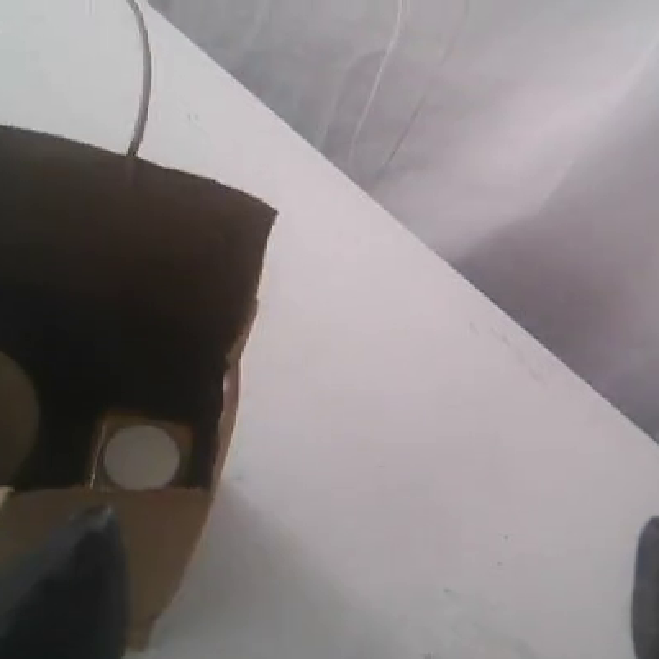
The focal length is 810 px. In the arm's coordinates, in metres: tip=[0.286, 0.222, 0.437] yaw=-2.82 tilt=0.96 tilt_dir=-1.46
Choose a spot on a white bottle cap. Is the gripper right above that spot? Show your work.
White bottle cap: pixel (135, 456)
Spot straight below the gripper: below the picture
Error right in the picture ~ -0.037 m
Error up in the picture ~ 0.185 m
Picture right, in the arm's axes = (cos(yaw), sin(yaw)) = (cos(-2.82), sin(-2.82)) = (-0.949, -0.316)
Picture up, in the arm's axes = (-sin(yaw), cos(yaw)) = (0.316, -0.949)
Move = error right * picture right + error up * picture up = -0.037 * (-0.949, -0.316) + 0.185 * (0.316, -0.949) = (0.094, -0.164) m
New position = tip + move = (0.286, 0.222) + (0.094, -0.164) = (0.380, 0.058) m
Length of the move = sqrt(0.094**2 + (-0.164)**2) = 0.189 m
Lined up (within 0.02 m)? 0.189 >= 0.02, so no
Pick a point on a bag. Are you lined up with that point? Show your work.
Bag: pixel (72, 230)
Spot straight below the gripper: below the picture
Error right in the picture ~ -0.083 m
Error up in the picture ~ 0.216 m
Picture right, in the arm's axes = (cos(yaw), sin(yaw)) = (cos(-2.82), sin(-2.82)) = (-0.949, -0.316)
Picture up, in the arm's axes = (-sin(yaw), cos(yaw)) = (0.316, -0.949)
Move = error right * picture right + error up * picture up = -0.083 * (-0.949, -0.316) + 0.216 * (0.316, -0.949) = (0.147, -0.179) m
New position = tip + move = (0.286, 0.222) + (0.147, -0.179) = (0.433, 0.043) m
Length of the move = sqrt(0.147**2 + (-0.179)**2) = 0.232 m
Lined up (within 0.02 m)? 0.232 >= 0.02, so no
